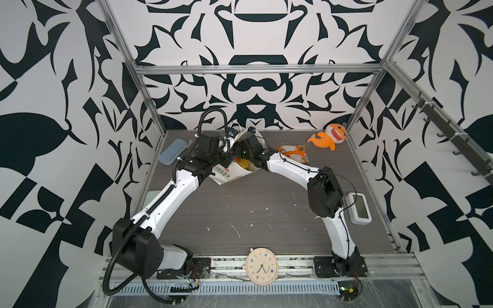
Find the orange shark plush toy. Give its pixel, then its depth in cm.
(335, 133), 111.2 cm
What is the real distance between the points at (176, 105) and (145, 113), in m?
0.174
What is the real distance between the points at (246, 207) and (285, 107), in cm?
61.9
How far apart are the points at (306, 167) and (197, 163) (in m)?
0.337
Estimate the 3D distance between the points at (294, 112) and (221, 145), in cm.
63.3
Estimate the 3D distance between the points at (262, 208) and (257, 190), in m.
0.098
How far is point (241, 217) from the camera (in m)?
0.890
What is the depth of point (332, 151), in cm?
113.4
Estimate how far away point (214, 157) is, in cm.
65.3
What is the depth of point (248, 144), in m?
0.750
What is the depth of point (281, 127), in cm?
127.1
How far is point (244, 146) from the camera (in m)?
0.764
